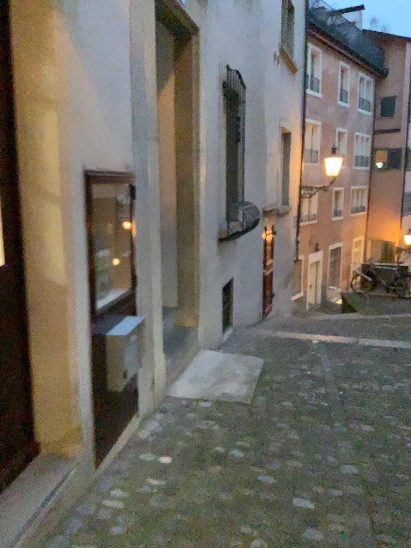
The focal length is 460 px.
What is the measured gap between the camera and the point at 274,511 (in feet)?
6.97

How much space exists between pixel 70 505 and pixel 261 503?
2.88 ft

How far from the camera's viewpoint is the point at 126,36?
2.44 meters

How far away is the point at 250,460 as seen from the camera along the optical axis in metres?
2.61

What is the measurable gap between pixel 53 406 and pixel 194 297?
8.90 ft

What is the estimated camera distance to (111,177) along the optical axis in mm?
2355

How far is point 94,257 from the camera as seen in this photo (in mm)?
2443

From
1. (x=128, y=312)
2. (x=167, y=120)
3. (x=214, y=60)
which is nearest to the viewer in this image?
(x=128, y=312)

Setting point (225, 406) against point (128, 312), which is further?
point (225, 406)

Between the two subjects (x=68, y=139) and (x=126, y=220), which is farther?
(x=126, y=220)

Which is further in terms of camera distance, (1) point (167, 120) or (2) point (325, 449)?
(1) point (167, 120)

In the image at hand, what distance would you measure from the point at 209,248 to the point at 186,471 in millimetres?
2733

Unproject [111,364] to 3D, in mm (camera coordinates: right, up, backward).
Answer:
(-488, -501, -2406)

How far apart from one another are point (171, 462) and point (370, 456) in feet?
3.96

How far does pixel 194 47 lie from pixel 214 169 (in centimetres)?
117

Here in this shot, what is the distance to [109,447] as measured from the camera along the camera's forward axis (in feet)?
8.14

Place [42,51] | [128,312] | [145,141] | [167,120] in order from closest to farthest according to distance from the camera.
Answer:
[42,51]
[128,312]
[145,141]
[167,120]

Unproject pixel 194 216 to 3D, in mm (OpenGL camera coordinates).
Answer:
(-96, 504, -4484)

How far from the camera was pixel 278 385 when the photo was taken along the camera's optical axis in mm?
3912

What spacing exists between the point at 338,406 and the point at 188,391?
1.15 meters

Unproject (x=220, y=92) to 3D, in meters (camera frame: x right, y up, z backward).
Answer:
(0.17, 1.85, -4.84)

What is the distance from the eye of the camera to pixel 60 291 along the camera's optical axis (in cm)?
203

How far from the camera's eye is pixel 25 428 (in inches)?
82.0
